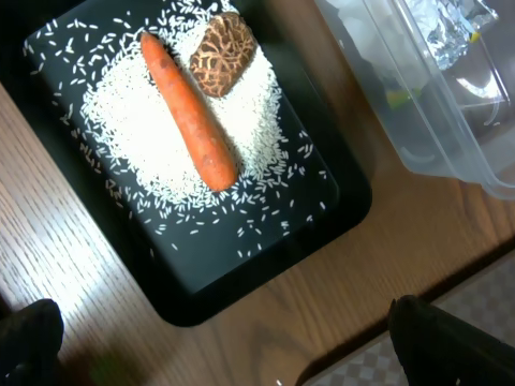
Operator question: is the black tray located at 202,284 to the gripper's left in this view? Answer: yep
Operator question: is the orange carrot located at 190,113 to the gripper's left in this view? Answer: yep
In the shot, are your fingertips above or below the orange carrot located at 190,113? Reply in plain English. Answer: In the shot, the fingertips are below the orange carrot located at 190,113.
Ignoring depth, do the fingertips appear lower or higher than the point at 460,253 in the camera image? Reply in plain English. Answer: In the camera image, the fingertips appear lower than the point at 460,253.
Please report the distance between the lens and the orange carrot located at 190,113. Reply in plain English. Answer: The camera sees the orange carrot located at 190,113 at a depth of 10.4 inches.
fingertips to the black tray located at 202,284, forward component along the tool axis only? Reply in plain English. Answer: Looking down the gripper's axis, the fingertips are behind the black tray located at 202,284 by 6.4 inches.
